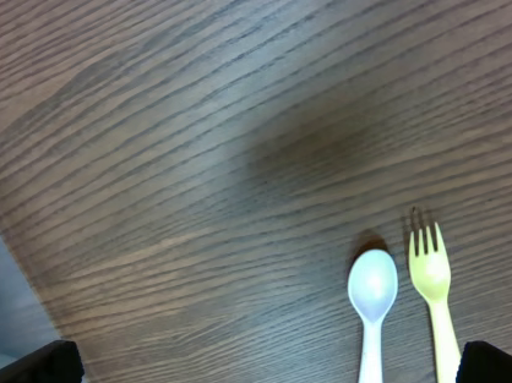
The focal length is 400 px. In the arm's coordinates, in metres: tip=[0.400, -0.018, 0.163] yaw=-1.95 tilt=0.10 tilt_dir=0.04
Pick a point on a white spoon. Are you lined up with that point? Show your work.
White spoon: pixel (374, 271)
Going straight down, the gripper lands at: (275, 185)
Gap right in the image ~ 0.065 m
Gap up in the image ~ -0.053 m
Image right, in the arm's axes = (cos(yaw), sin(yaw)) = (cos(-1.95), sin(-1.95)) = (-0.370, -0.929)
Image up, in the arm's axes = (-sin(yaw), cos(yaw)) = (0.929, -0.370)
Move = gap right * image right + gap up * image up = 0.065 * (-0.370, -0.929) + (-0.053) * (0.929, -0.370) = (-0.073, -0.041) m
Goal = tip + move = (0.400, -0.018) + (-0.073, -0.041) = (0.327, -0.059) m
Distance to move = sqrt((-0.073)**2 + (-0.041)**2) = 0.084 m
Lined up (within 0.02 m)? 0.084 >= 0.02, so no
